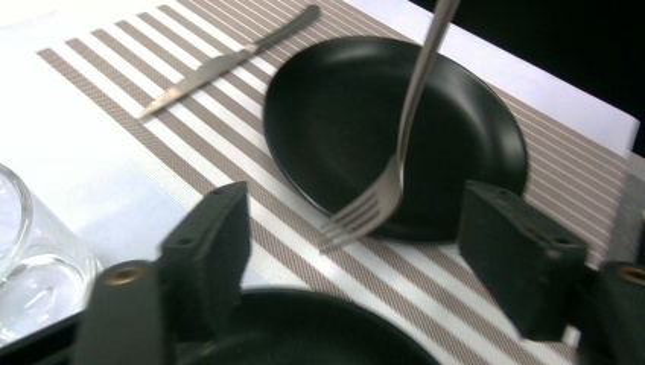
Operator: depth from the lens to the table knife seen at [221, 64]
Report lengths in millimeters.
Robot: 296 mm.
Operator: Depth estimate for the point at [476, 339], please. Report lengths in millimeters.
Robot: 204 mm.
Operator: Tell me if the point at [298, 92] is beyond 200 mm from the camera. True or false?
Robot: True.
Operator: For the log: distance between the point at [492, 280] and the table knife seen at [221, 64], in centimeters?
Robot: 28.4 cm.
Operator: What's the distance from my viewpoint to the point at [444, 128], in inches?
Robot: 11.3 in.
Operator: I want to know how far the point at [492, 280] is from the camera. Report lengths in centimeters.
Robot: 8.3 cm.
